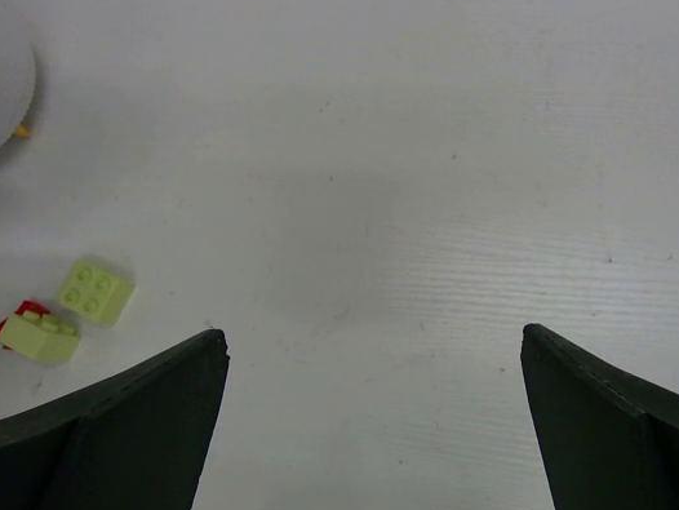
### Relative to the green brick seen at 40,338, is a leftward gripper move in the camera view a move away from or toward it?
toward

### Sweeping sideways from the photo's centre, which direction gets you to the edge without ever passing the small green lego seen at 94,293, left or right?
right

